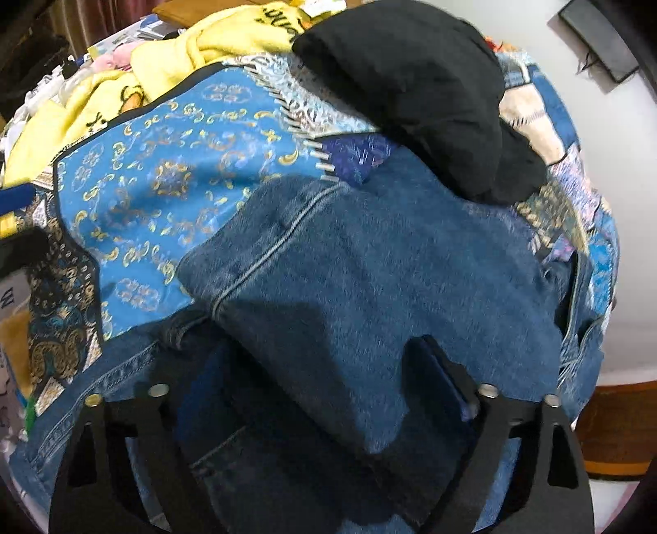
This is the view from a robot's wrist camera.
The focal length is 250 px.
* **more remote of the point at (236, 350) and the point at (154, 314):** The point at (154, 314)
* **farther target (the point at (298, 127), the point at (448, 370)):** The point at (298, 127)
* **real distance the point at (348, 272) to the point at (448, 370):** 58 mm
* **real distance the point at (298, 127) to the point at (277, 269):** 111 mm
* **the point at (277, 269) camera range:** 105 mm
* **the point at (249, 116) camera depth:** 142 mm
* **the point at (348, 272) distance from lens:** 109 mm
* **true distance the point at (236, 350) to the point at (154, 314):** 70 mm
